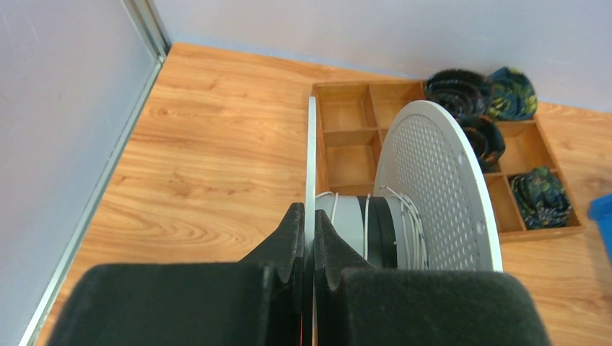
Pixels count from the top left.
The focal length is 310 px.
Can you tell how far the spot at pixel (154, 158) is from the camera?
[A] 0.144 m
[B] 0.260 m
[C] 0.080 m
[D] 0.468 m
D
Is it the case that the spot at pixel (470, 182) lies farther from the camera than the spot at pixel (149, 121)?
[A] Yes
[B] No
B
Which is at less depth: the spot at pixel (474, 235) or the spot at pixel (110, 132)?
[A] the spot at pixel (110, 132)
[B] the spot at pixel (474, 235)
B
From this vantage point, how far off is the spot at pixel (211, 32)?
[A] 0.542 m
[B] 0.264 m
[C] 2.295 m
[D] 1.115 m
A
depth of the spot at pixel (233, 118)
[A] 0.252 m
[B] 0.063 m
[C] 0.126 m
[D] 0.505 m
D
